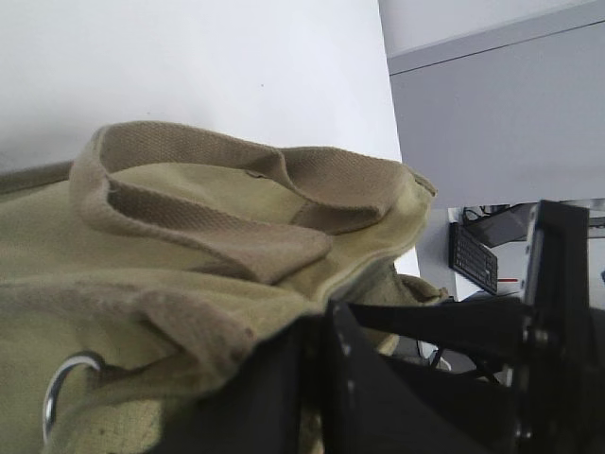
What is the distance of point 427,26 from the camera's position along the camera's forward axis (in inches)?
33.25

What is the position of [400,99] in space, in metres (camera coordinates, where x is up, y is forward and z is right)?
(0.371, 1.547, 0.325)

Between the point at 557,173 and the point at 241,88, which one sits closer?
the point at 241,88

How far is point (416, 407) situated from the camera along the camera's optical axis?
0.240 ft

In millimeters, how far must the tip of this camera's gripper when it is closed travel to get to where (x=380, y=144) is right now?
620

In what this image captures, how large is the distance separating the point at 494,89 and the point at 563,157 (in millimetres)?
273

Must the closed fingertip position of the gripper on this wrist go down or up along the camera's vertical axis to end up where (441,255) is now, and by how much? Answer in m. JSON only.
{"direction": "down", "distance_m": 0.138}

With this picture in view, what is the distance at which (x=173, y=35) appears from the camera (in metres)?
0.37

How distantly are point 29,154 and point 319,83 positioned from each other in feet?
1.20

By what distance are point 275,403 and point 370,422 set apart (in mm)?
15

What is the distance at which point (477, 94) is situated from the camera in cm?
140.1

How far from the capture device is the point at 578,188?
133.8cm

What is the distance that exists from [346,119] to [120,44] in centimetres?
34.5

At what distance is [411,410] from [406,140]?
1.56 metres

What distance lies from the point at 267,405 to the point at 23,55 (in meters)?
0.28

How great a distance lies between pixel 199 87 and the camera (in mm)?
393

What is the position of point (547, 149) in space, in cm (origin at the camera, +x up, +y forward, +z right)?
(17.7, 134.3, 70.3)

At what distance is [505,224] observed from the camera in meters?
2.13

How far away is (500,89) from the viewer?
1.36m

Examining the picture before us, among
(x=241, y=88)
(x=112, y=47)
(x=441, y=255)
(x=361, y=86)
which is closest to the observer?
(x=112, y=47)

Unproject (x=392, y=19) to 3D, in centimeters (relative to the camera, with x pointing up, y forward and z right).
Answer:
(35.2, 85.6, 16.5)

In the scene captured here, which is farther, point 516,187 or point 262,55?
point 516,187

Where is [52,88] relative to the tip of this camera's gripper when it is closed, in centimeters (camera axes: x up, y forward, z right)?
(11.0, 16.6, -15.5)

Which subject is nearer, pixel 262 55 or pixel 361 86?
pixel 262 55

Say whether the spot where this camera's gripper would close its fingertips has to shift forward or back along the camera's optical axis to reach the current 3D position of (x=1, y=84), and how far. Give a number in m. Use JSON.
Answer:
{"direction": "forward", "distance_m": 0.141}

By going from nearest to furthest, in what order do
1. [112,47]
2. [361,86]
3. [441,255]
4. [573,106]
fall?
[112,47], [361,86], [573,106], [441,255]

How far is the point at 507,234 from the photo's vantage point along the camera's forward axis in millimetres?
2194
